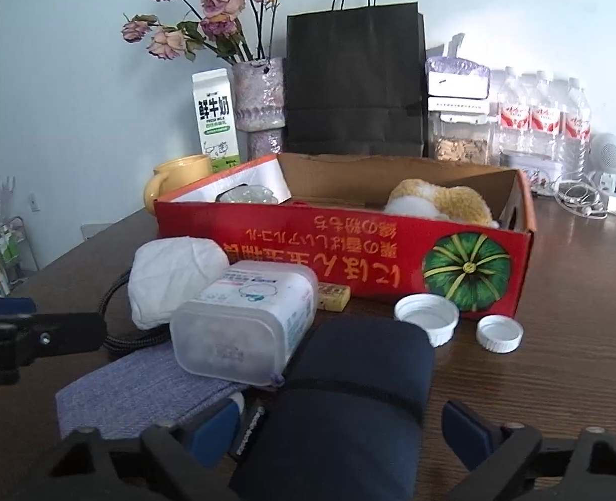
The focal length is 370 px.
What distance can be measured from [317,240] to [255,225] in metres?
0.053

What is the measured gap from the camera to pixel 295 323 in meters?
0.195

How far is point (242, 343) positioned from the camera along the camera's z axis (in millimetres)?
183

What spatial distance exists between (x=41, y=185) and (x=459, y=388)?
5.664ft

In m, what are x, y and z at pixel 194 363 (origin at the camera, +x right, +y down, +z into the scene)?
(-0.063, 0.059, 0.192)

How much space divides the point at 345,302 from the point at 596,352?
187 millimetres

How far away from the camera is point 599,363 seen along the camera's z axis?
0.182 m

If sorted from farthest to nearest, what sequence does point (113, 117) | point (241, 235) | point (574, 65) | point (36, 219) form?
point (36, 219)
point (113, 117)
point (574, 65)
point (241, 235)

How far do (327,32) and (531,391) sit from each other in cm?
66.2

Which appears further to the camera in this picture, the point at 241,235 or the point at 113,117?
the point at 113,117

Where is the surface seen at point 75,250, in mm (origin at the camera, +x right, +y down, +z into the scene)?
(-355, -15, 493)

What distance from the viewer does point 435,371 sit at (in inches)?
7.85

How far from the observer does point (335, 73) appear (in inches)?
25.01

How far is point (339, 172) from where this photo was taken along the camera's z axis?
0.490 metres

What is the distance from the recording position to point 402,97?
1.960 feet

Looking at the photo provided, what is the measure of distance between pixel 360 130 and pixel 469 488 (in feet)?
2.153

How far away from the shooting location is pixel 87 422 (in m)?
0.167

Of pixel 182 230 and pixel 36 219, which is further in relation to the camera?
pixel 36 219

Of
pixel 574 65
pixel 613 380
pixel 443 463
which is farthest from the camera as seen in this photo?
pixel 574 65

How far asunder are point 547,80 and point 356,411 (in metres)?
0.709

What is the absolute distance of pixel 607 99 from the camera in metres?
0.514

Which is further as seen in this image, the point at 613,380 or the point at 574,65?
the point at 574,65

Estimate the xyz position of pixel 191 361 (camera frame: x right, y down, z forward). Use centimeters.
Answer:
(-6.5, 5.9, 19.2)
